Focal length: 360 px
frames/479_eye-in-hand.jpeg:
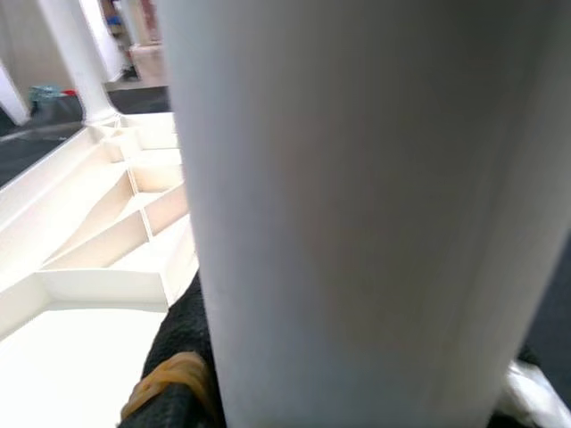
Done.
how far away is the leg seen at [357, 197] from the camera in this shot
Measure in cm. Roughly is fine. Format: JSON {"value_cm": 5}
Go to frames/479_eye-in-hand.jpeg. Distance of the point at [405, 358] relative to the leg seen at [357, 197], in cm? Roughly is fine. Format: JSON {"value_cm": 3}
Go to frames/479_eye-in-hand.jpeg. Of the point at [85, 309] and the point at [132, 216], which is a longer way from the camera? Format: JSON {"value": "point at [132, 216]"}
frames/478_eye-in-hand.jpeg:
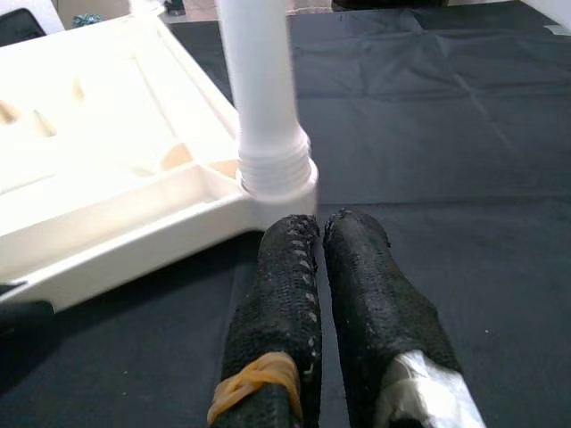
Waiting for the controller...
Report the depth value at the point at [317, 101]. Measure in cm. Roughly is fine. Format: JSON {"value_cm": 39}
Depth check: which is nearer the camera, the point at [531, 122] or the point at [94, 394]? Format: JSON {"value": "point at [94, 394]"}
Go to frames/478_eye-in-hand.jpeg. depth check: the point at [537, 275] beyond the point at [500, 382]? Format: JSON {"value": true}
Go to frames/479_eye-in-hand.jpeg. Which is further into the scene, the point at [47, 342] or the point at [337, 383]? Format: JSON {"value": "point at [47, 342]"}
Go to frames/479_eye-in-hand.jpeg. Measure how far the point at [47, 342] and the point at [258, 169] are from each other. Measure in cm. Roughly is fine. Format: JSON {"value_cm": 25}
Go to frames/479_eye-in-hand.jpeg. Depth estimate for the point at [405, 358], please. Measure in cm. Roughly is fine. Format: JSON {"value_cm": 6}
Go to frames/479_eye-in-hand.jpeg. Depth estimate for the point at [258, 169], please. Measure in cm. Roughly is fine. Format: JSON {"value_cm": 5}
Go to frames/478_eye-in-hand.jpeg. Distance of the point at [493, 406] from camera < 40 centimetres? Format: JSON {"value": true}
